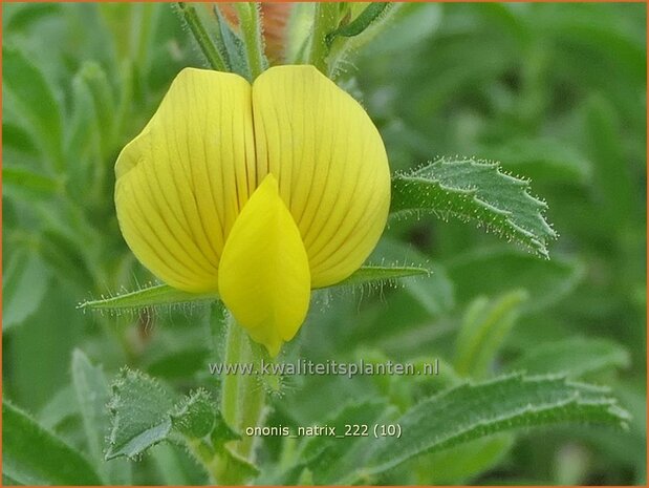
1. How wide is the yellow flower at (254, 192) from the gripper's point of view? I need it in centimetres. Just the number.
1.5
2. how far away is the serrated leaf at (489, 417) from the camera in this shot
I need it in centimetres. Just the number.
11.0
